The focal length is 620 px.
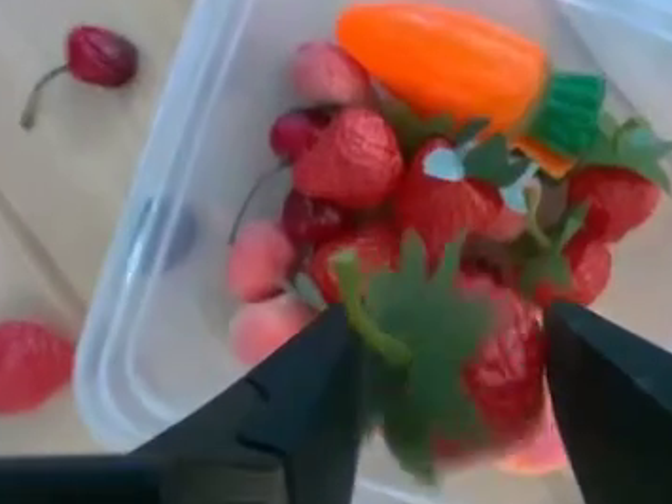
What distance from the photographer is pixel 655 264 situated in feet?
0.73

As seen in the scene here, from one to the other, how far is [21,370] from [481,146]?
0.559ft

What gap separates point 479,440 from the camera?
9.7cm

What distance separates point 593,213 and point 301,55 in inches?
4.27

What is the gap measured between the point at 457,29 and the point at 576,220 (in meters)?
0.07

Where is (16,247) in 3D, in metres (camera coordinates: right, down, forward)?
(-0.116, -0.002, 0.242)

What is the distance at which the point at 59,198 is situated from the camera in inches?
9.41

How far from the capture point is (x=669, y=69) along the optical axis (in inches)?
8.54

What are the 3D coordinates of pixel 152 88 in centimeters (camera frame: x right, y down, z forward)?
(-6.7, -6.0, 23.3)

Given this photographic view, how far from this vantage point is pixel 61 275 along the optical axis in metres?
0.24

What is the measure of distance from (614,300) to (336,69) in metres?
0.13

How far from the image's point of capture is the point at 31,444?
0.811ft

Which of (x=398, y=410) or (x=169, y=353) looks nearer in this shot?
(x=398, y=410)

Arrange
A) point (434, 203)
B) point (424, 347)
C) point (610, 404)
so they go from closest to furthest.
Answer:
point (610, 404) < point (424, 347) < point (434, 203)

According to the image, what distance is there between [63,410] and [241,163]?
0.11 meters

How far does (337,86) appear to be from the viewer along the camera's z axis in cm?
19.5

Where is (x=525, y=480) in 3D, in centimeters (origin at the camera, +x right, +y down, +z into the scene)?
(7.3, 8.7, 23.3)

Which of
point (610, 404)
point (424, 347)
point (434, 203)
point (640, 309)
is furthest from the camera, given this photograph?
point (640, 309)

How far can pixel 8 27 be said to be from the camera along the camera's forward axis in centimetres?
23.6

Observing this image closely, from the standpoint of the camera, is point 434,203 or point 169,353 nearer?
point 434,203

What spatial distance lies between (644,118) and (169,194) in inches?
7.08

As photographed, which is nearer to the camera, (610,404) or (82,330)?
(610,404)

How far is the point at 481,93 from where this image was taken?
0.610ft
